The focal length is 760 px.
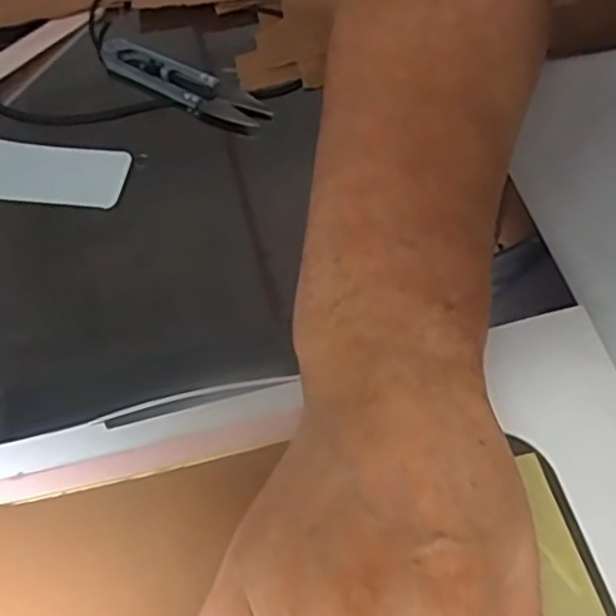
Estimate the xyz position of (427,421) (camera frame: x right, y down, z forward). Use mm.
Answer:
(37, 35, 241)

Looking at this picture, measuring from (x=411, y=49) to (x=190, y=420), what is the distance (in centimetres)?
16.8

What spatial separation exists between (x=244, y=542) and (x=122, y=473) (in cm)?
8.2

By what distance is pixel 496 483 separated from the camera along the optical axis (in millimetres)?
239

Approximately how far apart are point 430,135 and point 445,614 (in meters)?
0.155

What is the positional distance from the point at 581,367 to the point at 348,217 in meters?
0.120

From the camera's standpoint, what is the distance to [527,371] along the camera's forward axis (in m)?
0.312

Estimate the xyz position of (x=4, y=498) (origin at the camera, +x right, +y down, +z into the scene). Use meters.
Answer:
(-0.116, 0.072, 0.301)

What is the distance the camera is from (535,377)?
0.310m

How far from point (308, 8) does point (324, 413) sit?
26.5cm

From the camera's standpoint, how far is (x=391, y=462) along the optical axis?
0.773 feet

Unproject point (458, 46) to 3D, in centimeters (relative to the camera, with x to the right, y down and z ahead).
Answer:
(5.6, -9.6, 27.3)

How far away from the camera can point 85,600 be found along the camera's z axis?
0.278m

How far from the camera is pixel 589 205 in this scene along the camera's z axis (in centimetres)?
38.0

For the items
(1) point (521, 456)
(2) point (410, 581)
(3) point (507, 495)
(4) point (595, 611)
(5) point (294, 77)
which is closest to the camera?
(2) point (410, 581)

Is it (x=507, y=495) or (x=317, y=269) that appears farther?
(x=317, y=269)

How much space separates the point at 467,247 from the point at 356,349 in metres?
0.054

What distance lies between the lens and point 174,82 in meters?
0.401

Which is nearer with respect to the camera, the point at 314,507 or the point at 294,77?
the point at 314,507

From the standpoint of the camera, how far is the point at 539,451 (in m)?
0.298

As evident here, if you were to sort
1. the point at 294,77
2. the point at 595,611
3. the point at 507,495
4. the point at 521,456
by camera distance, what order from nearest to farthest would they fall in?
1. the point at 507,495
2. the point at 595,611
3. the point at 521,456
4. the point at 294,77

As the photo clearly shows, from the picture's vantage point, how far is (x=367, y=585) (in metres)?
0.215

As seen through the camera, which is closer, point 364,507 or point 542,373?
point 364,507
